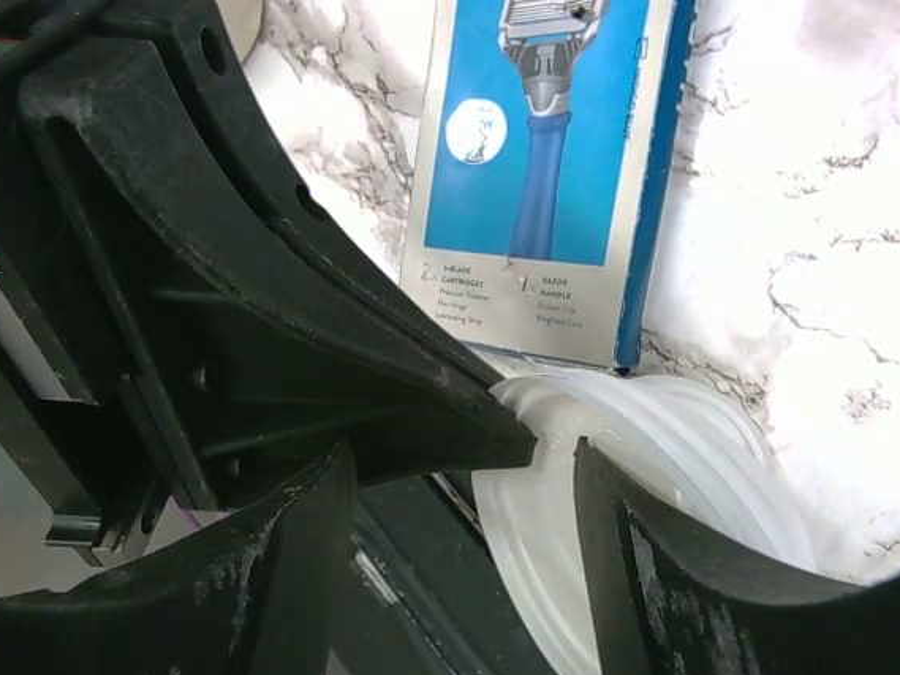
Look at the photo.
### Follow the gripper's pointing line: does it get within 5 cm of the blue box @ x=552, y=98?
Yes.

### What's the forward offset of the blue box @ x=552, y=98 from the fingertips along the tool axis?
About 18.2 cm.

